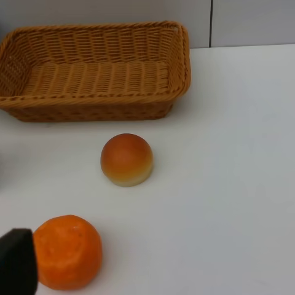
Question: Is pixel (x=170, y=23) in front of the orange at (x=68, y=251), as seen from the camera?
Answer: no

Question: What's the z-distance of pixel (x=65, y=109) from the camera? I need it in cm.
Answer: 53.4

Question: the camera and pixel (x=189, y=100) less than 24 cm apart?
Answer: no

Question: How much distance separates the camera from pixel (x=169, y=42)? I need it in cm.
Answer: 62.2

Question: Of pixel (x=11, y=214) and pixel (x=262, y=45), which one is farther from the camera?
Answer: pixel (x=262, y=45)

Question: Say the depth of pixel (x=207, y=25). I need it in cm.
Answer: 64.9

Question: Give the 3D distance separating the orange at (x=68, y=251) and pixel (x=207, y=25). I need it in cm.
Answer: 46.2

